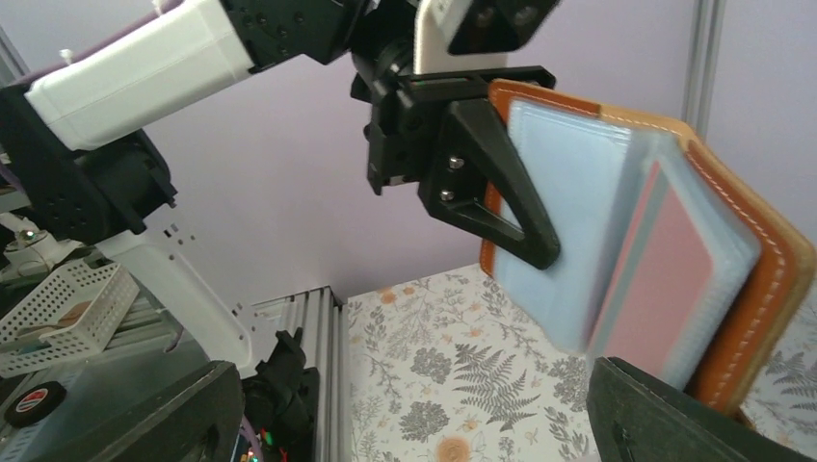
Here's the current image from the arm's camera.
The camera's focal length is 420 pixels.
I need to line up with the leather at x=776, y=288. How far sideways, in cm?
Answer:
7.6 cm right.
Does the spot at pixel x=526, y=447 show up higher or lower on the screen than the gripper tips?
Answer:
The spot at pixel x=526, y=447 is lower in the image.
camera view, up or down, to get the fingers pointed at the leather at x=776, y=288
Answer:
Up in the wrist-cam view.
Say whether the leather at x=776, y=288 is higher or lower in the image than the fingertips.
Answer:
The leather at x=776, y=288 is higher in the image.
